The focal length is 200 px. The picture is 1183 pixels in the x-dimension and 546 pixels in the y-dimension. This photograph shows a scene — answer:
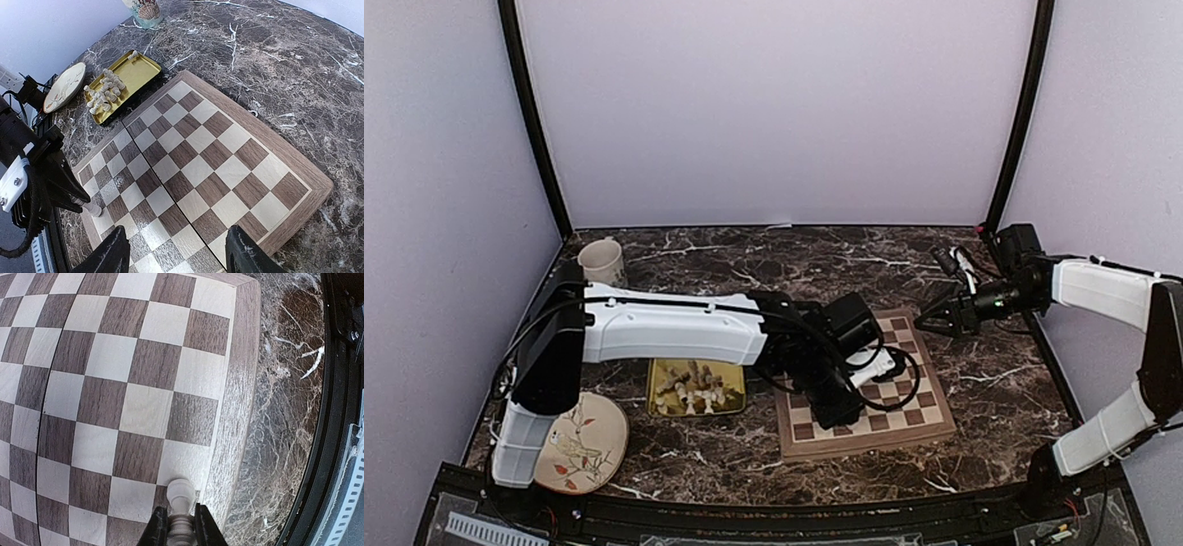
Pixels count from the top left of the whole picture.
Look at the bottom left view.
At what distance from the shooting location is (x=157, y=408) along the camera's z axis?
121 millimetres

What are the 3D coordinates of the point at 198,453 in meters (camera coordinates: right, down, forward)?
(0.014, 0.028, 0.123)

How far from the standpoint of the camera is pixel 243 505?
0.493 feet

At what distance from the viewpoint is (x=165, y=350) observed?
0.403 feet

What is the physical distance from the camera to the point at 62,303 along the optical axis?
0.117 m

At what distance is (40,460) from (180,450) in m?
0.100

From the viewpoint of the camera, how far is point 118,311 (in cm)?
12.0

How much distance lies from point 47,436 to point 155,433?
0.252ft

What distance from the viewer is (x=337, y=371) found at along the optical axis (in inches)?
6.44

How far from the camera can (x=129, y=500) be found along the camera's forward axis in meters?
0.118

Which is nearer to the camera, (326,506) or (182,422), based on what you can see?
(182,422)

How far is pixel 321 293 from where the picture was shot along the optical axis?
0.167m

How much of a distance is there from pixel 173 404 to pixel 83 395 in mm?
59

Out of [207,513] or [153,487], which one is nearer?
[207,513]

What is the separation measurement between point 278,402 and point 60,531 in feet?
0.687

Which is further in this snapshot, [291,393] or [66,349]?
[291,393]

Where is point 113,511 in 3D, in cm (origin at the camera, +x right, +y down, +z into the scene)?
(-4.4, 6.9, 11.6)

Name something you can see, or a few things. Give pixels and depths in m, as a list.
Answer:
- cream-white pawn (181, 499): 0.102 m
